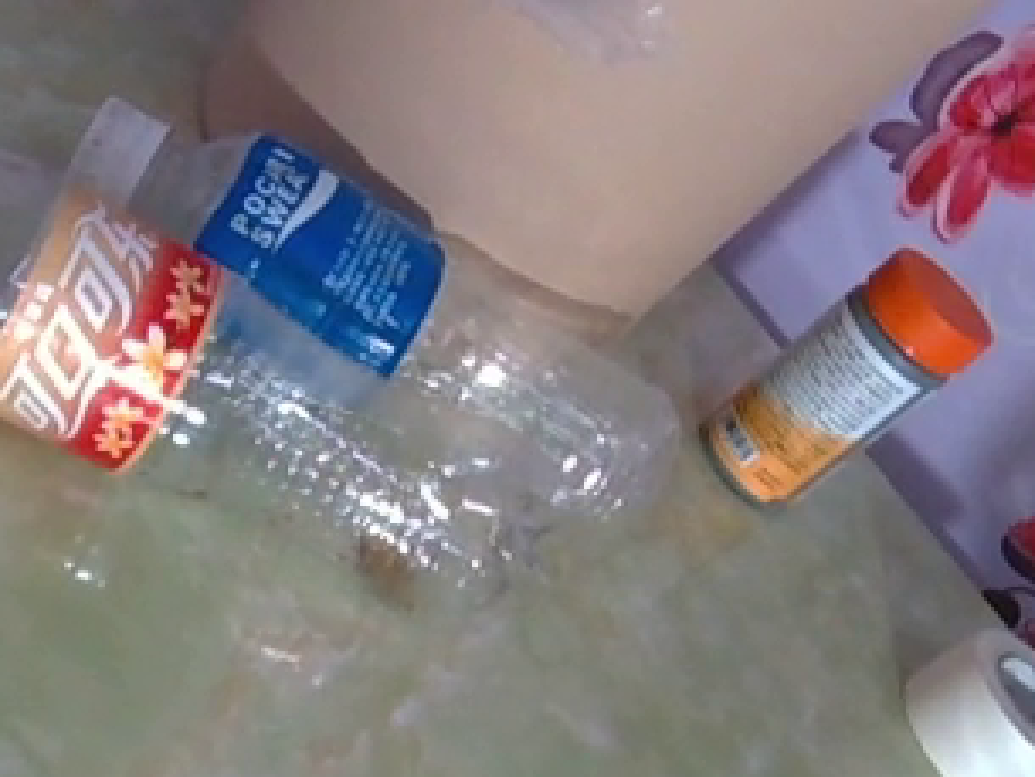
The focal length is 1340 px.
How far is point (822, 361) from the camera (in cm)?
52.5
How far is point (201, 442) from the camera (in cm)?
35.4
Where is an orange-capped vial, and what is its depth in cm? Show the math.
Position in the image: (904, 334)
Edges: (728, 484), (959, 284)
Size in pixels = √((959 - 728)² + (484 - 284)²) = 306 px
True size ≈ 11.6 cm
Distance = focal length × true size / size in pixels = 1340 × 11.6 / 306 = 50.8 cm
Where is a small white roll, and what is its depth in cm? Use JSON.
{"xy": [999, 724], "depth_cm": 50.4}
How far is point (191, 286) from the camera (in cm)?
33.1
